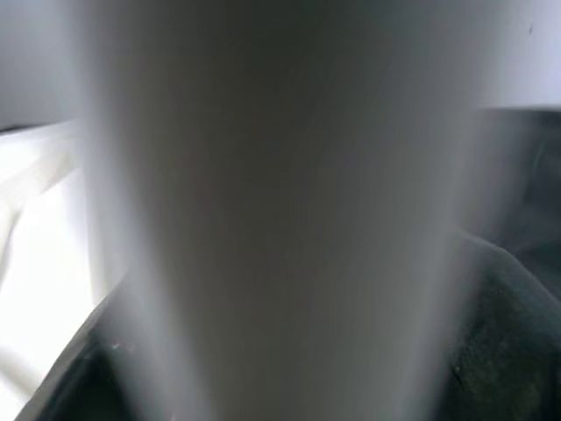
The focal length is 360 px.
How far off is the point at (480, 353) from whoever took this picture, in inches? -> 2.4 in
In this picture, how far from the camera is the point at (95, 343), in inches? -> 2.5 in
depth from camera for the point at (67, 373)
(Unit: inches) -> 2.3 in
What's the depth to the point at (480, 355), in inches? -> 2.4 in
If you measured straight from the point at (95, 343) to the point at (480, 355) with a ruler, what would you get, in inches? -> 2.7 in
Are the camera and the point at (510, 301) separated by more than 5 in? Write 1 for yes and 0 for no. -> 0
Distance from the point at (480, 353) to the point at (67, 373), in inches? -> 2.8 in
